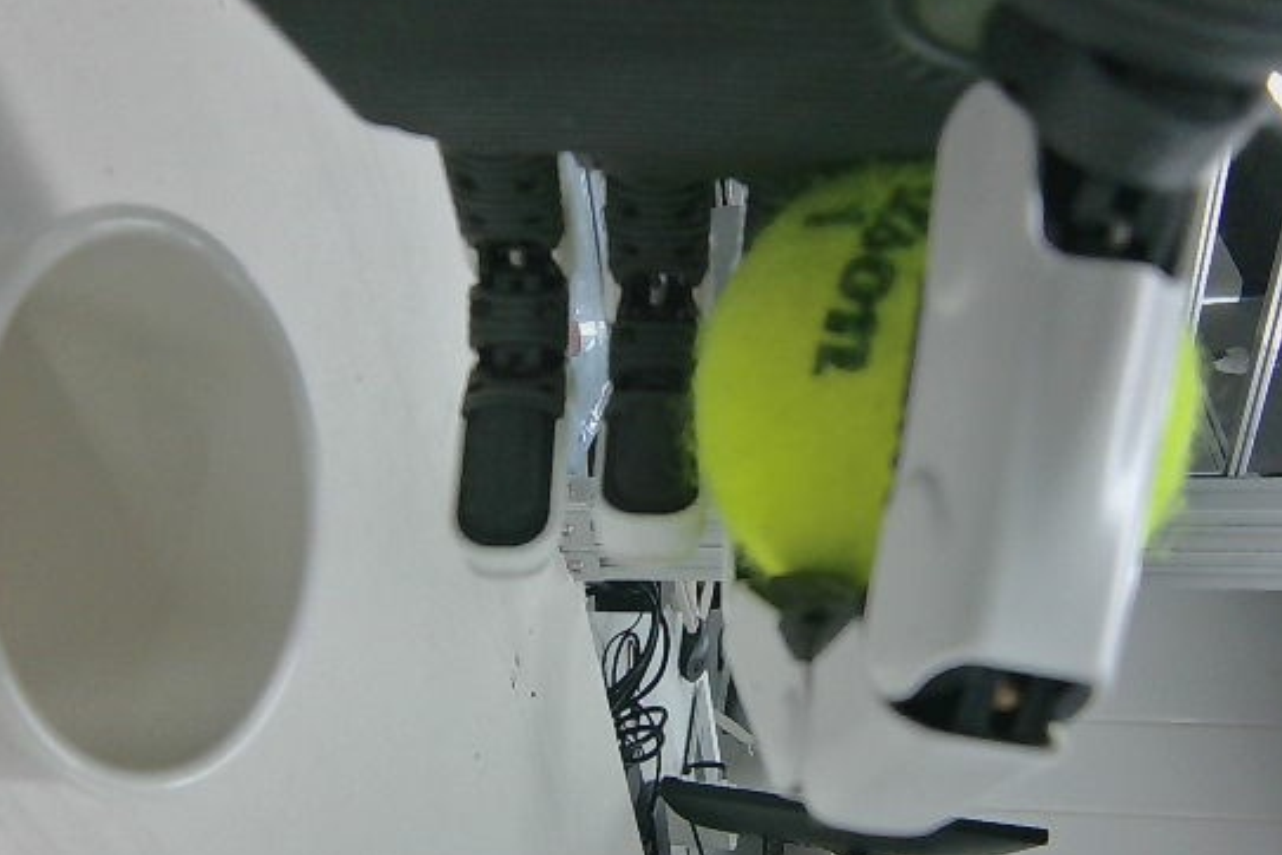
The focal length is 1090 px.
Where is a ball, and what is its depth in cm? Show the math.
Pixel: (815, 395)
Opposite edges: (778, 576), (827, 182)
Apparent size = sqrt((827 - 778)^2 + (576 - 182)^2) = 397 px
Actual size ≈ 4.1 cm
Distance from the camera = focal length * actual size / apparent size = 1090 * 4.1 / 397 = 11.3 cm
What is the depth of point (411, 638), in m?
0.474
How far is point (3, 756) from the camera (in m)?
0.157
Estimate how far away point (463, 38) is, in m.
0.093
